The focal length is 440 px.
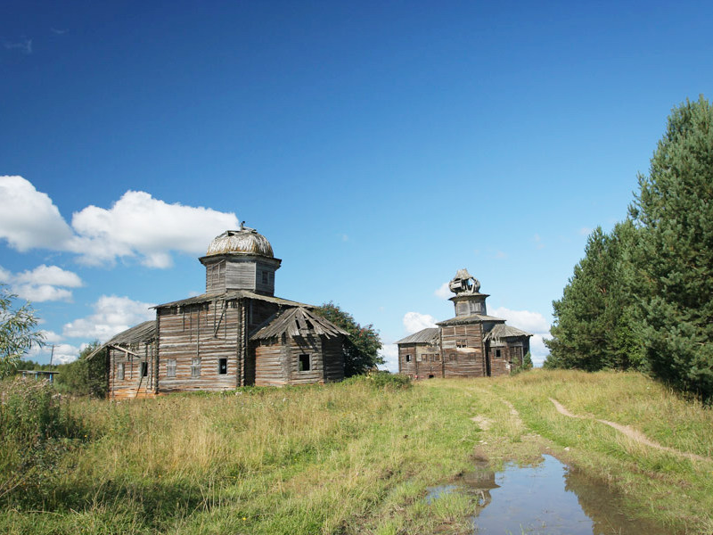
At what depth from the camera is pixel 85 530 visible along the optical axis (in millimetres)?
5606

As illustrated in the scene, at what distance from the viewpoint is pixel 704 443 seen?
30.7ft

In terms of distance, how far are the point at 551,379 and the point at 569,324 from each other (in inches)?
163

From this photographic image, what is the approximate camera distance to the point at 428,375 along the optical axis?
46748mm

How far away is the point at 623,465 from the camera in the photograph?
8.94 m

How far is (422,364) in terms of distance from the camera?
4734 cm

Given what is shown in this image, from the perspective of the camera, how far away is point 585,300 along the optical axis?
91.1 ft

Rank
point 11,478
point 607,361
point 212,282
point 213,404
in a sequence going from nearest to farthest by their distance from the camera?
point 11,478
point 213,404
point 607,361
point 212,282

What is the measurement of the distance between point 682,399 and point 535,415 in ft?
14.5

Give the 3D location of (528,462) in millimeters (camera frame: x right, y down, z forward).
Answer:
(3876, 4409, 9960)

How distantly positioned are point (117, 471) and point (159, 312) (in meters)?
25.5

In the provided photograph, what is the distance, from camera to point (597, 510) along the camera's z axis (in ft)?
22.8

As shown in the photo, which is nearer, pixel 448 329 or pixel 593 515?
pixel 593 515

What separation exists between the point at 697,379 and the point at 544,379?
14923 millimetres

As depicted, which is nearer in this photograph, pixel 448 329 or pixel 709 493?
pixel 709 493

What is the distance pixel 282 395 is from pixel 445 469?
39.6ft

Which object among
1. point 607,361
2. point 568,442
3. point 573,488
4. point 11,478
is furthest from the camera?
point 607,361

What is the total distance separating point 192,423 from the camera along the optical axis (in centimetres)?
1129

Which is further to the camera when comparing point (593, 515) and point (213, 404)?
point (213, 404)

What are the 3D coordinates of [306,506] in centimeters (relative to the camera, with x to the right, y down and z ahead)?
(-77, 366, 672)

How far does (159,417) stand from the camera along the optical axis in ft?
40.8

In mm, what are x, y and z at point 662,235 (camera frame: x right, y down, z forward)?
(9509, -977, 13692)

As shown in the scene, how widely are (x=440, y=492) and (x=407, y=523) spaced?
63.9 inches
